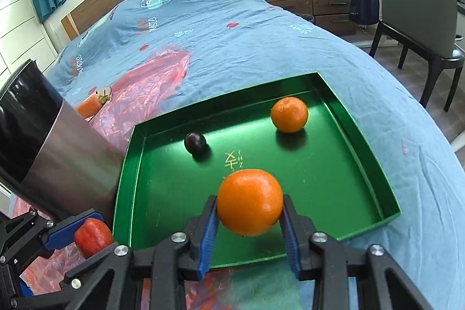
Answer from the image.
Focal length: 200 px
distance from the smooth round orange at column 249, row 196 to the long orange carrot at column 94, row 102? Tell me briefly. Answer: About 48.7 cm, straight-line.
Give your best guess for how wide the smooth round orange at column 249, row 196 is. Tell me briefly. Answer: 3.5 cm wide.
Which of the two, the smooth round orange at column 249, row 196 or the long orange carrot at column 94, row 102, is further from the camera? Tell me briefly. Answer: That would be the long orange carrot.
